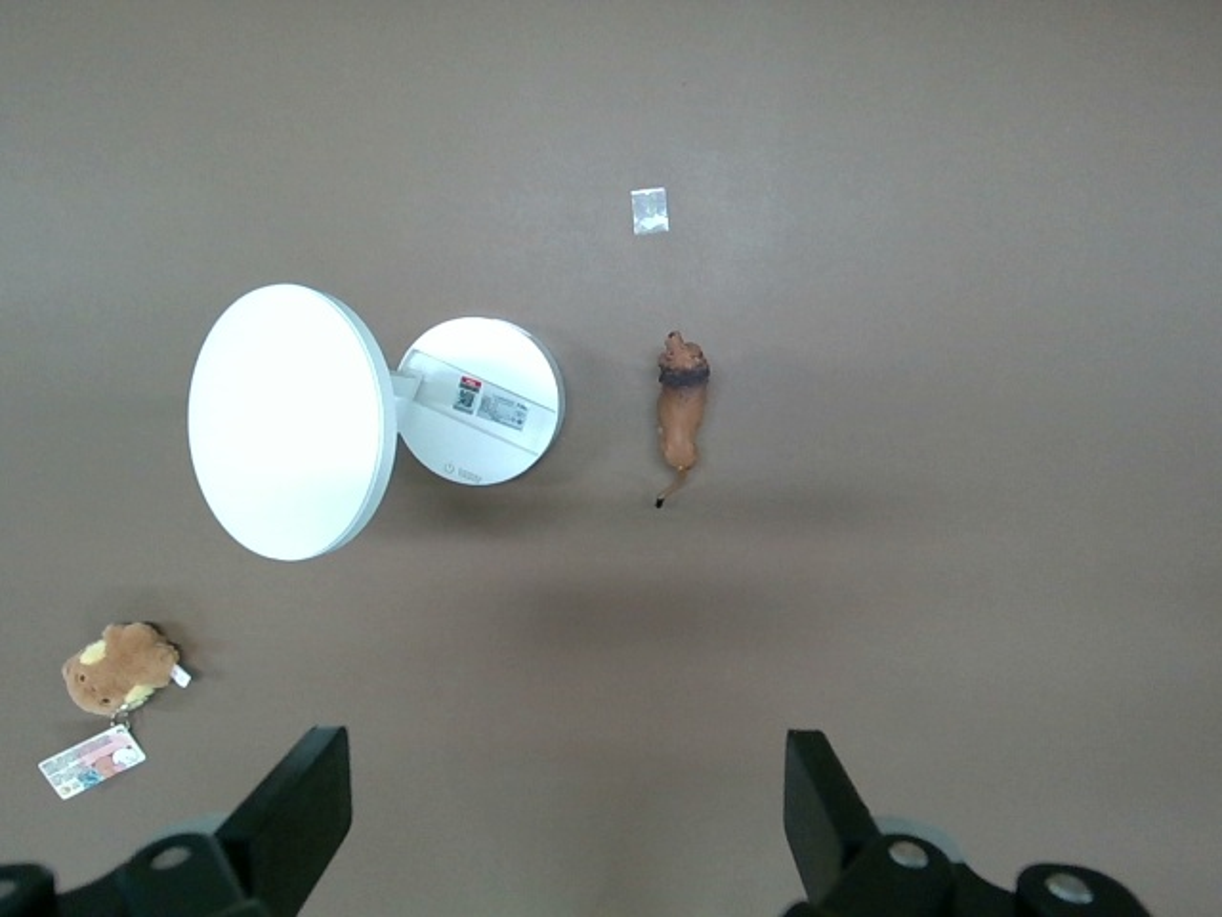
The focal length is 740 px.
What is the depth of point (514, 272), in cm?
53.1
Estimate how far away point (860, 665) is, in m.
0.568
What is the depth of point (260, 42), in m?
0.513
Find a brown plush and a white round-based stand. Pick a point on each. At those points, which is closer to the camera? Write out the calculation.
Brown plush: pixel (119, 665), depth ≈ 57.2 cm
White round-based stand: pixel (480, 402), depth ≈ 52.0 cm
Depths: 52.0 < 57.2
Closer: white round-based stand
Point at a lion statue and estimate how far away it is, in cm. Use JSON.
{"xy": [678, 411], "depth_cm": 48.7}
